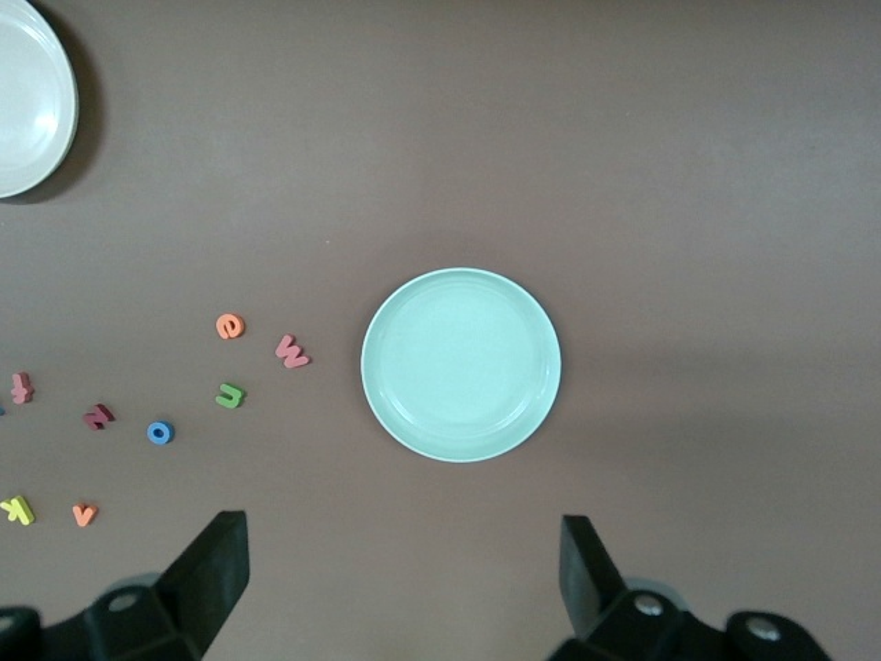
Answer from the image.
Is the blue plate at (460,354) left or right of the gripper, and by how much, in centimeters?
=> Around 3.1 centimeters right.
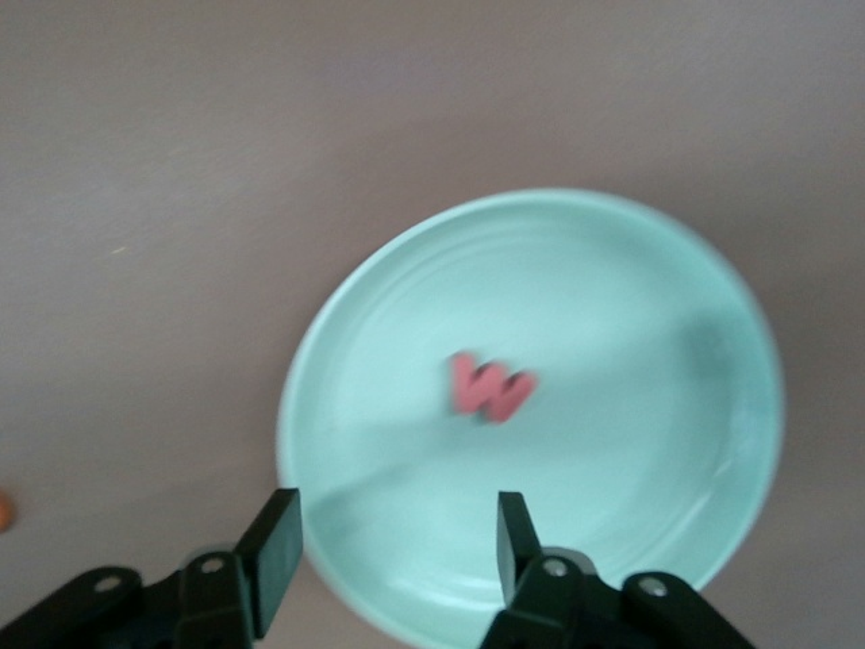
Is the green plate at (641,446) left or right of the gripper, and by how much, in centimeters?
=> Around 10.2 centimeters right.
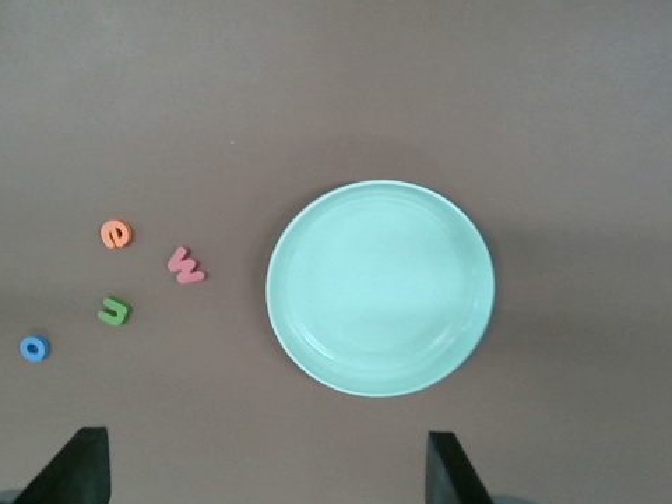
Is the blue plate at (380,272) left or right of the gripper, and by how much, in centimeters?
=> Around 7.9 centimeters right.
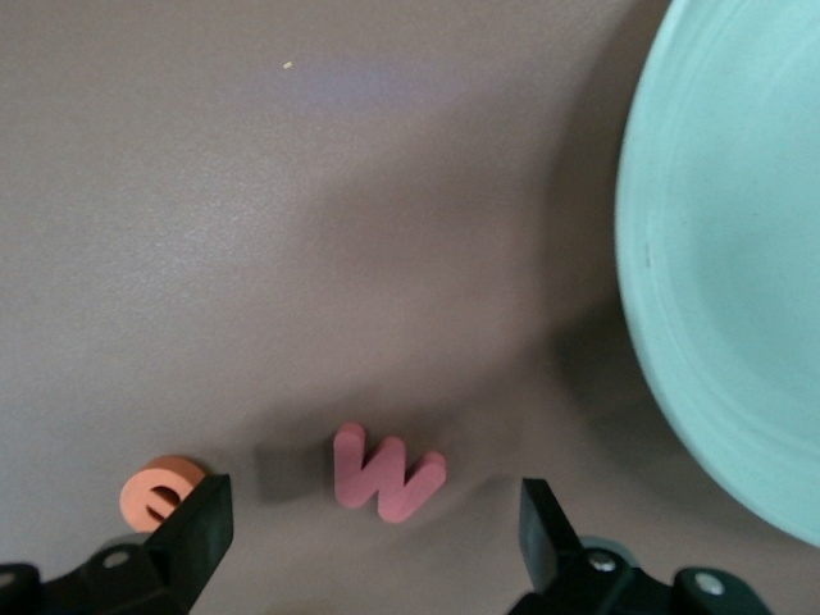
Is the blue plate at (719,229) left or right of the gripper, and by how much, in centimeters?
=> Around 9.4 centimeters right.
